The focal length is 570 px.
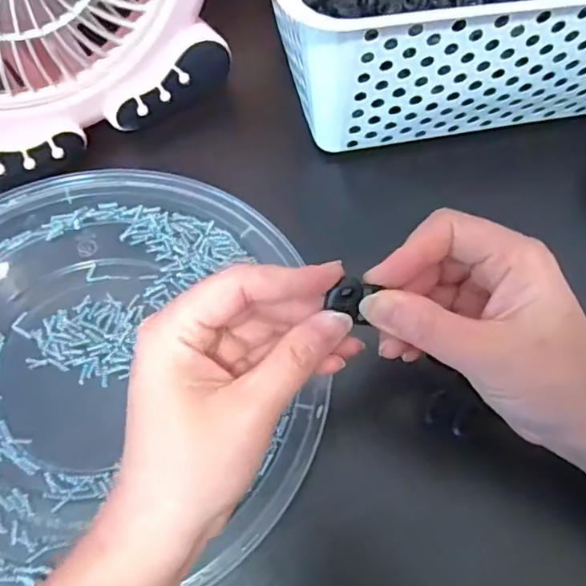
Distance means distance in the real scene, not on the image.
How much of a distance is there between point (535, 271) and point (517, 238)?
1.5 cm

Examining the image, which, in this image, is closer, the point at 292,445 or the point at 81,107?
the point at 292,445

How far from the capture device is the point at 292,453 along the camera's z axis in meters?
0.284

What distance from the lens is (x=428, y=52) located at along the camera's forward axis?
296 mm

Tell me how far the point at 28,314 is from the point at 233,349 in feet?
0.473

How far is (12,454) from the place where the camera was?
28.8cm

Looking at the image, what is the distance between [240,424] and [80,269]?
0.175 metres

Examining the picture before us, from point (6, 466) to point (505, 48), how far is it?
336 millimetres

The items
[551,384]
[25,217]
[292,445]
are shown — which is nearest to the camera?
[551,384]

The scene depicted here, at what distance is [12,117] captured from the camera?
1.106 feet

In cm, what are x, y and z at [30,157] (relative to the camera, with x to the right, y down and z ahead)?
(-15.9, -8.3, 35.1)

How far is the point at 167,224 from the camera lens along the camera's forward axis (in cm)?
34.6

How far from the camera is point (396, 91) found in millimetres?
323

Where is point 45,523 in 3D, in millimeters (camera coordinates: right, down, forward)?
(-117, 109, 276)

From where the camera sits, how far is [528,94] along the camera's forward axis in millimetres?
343

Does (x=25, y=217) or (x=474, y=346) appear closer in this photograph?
(x=474, y=346)

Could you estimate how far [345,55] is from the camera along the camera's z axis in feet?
0.955

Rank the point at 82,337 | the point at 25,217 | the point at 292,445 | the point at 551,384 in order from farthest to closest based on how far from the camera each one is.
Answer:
the point at 25,217
the point at 82,337
the point at 292,445
the point at 551,384

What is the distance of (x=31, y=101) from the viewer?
339 mm

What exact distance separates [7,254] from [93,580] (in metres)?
0.208

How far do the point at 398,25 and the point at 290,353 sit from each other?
175mm

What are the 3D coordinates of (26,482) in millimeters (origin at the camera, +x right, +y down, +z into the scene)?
(-128, 92, 283)
